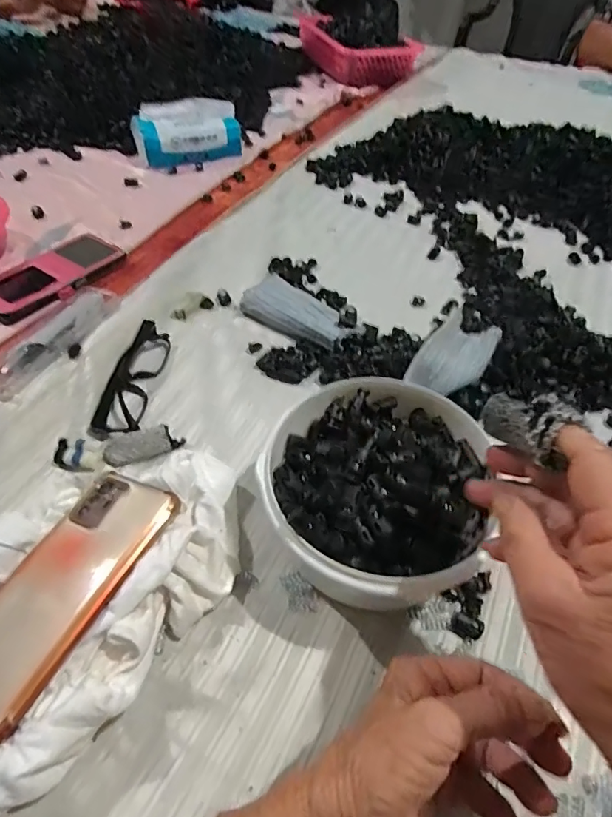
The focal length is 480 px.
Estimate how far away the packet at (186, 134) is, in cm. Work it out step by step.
Opposite edges: (134, 141), (238, 122)
Actual size ≈ 16.4 cm
Size in pixels = √((238 − 134)² + (141 − 122)²) = 106 px
Depth = focal length × actual size ÷ size in pixels = 480 × 16.4 ÷ 106 = 74.3 cm
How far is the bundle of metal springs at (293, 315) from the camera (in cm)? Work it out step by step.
Opposite edges: (249, 288), (338, 340)
Actual size ≈ 10.8 cm
Size in pixels = √((338 − 249)² + (340 − 288)²) = 103 px
Depth = focal length × actual size ÷ size in pixels = 480 × 10.8 ÷ 103 = 50.3 cm
